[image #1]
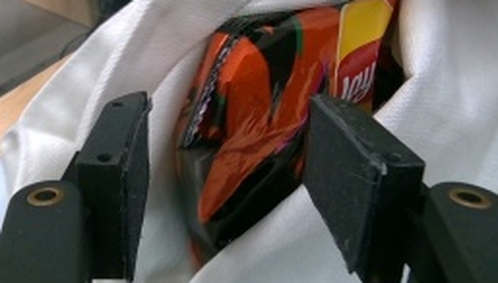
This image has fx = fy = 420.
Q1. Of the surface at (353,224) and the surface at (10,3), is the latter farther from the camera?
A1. Yes.

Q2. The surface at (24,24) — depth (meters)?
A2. From the look of it, the surface at (24,24) is 1.81 m from the camera.

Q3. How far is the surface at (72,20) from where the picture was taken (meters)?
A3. Measured from the camera, the surface at (72,20) is 1.84 m away.

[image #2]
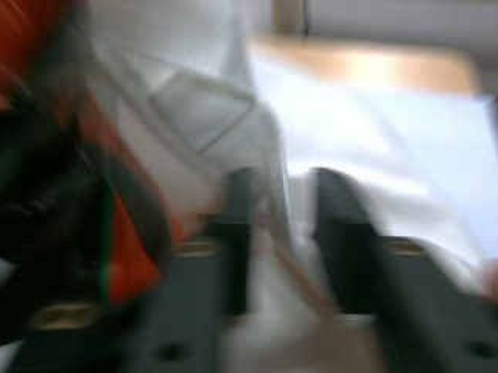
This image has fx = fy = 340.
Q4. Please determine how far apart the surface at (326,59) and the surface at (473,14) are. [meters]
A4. The surface at (326,59) and the surface at (473,14) are 2.01 m apart.

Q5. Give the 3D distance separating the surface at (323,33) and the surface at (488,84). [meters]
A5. The distance of the surface at (323,33) from the surface at (488,84) is about 0.82 m.

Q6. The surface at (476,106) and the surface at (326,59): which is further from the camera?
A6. Of the surface at (476,106) and the surface at (326,59), the one sitting further away is the surface at (326,59).

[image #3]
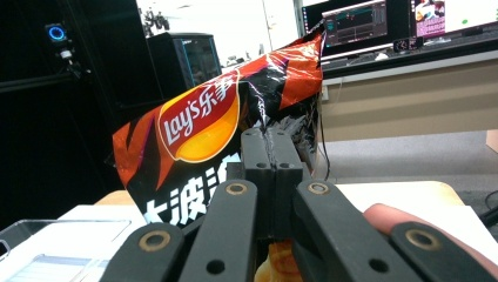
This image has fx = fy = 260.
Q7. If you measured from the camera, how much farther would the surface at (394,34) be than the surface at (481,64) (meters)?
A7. Subtracting the depth of the surface at (481,64) from that of the surface at (394,34) gives 0.39 m.

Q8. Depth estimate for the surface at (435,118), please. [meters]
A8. The surface at (435,118) is at a depth of 1.34 m.

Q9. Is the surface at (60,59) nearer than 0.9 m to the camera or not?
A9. No.

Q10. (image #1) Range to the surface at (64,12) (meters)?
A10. The surface at (64,12) is at a depth of 1.84 m.

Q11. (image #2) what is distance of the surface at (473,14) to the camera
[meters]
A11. Looking through the camera, the surface at (473,14) is about 1.77 m away.

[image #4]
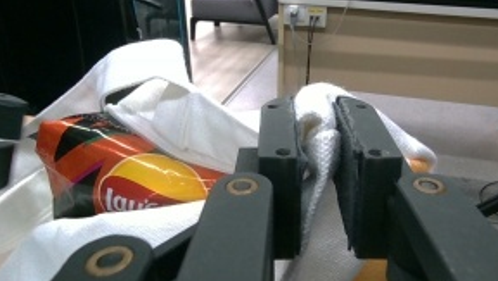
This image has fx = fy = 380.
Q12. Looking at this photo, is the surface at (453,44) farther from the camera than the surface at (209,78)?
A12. No.

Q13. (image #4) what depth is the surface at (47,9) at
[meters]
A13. Looking through the camera, the surface at (47,9) is about 1.40 m away.

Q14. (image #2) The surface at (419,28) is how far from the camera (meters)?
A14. From where the picture was taken, the surface at (419,28) is about 1.72 m away.

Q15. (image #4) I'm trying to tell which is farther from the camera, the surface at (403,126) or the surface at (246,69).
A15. When the surface at (403,126) and the surface at (246,69) are compared by camera distance, the farther is the surface at (246,69).

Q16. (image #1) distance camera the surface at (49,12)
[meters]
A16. From the lens, the surface at (49,12) is about 1.89 m away.

